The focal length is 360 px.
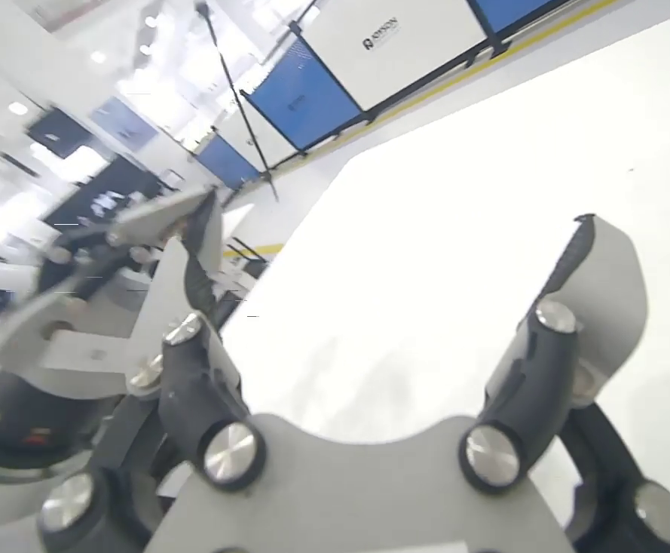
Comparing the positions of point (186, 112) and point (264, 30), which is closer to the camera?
point (264, 30)

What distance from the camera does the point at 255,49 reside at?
503.7cm

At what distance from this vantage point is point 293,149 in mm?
4058

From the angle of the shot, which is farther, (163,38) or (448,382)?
(163,38)

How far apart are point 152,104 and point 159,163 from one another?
134.4cm

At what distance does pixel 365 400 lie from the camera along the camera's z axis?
300 millimetres

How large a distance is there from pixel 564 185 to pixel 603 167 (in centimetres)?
3.0

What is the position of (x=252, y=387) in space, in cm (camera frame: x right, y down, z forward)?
(-9.4, 12.8, 45.0)

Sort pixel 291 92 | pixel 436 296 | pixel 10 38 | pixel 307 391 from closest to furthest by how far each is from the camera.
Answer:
pixel 436 296, pixel 307 391, pixel 291 92, pixel 10 38

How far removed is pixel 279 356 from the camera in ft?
1.466

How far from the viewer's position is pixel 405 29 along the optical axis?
215.2 cm

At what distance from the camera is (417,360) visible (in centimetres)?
28.3

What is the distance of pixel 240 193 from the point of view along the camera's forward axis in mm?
5231

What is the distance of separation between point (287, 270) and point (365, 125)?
275.7 cm

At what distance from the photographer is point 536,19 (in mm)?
1700

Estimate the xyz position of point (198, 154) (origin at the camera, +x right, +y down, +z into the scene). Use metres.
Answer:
(-1.989, -1.862, 5.070)

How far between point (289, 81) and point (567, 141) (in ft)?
11.306

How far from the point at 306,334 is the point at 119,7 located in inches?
274.09

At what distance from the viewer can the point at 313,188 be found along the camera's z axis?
3.021 metres

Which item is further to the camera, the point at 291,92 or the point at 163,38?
the point at 163,38

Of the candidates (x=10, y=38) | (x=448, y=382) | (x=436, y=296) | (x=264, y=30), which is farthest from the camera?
(x=264, y=30)

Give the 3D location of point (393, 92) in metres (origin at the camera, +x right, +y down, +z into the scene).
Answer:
(0.515, -1.584, 2.666)

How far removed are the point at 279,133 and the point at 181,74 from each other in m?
2.869
